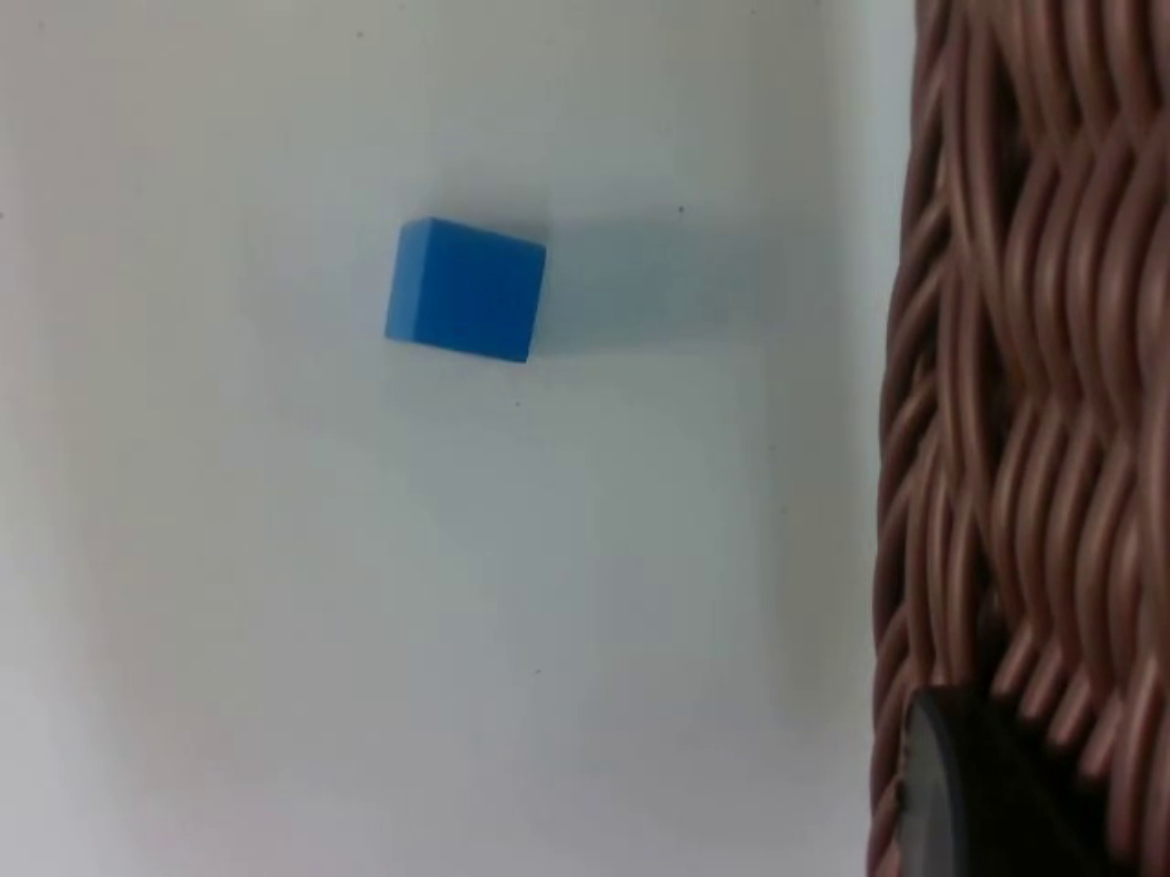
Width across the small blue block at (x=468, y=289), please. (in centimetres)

3.7 centimetres.

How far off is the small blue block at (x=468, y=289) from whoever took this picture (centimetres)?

26.2 centimetres.

